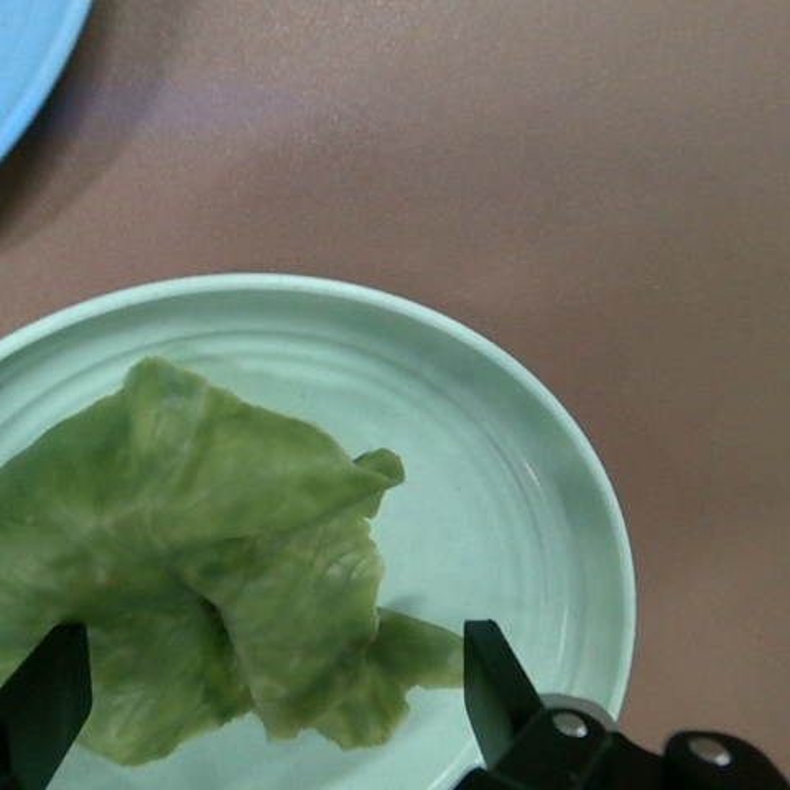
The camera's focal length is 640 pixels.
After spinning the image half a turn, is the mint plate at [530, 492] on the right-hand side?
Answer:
No
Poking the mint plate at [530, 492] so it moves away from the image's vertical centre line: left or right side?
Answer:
Left
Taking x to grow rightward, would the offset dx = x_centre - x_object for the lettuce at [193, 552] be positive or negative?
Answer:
Positive
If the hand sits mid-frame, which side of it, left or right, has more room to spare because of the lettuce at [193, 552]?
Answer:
Right
